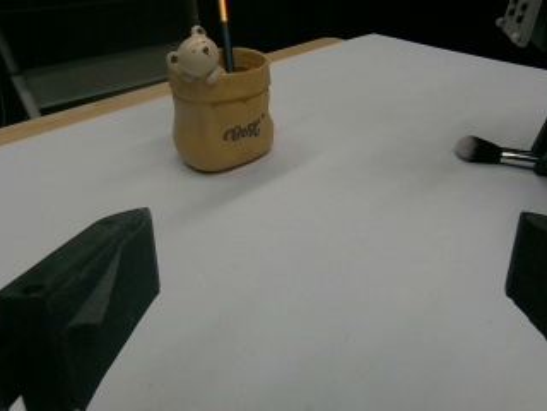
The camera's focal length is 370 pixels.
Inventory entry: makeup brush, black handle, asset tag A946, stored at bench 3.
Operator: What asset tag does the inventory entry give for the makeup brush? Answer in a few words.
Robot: A946
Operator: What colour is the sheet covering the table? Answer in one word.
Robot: White
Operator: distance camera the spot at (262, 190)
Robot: 28.5 cm
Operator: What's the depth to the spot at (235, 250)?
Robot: 23.4 cm
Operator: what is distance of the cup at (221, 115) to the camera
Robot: 27.7 cm
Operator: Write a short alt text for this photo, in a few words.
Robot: Bear-decorated pot and brush on a table
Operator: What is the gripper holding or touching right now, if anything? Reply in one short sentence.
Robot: The gripper isn't holding or touching anything.
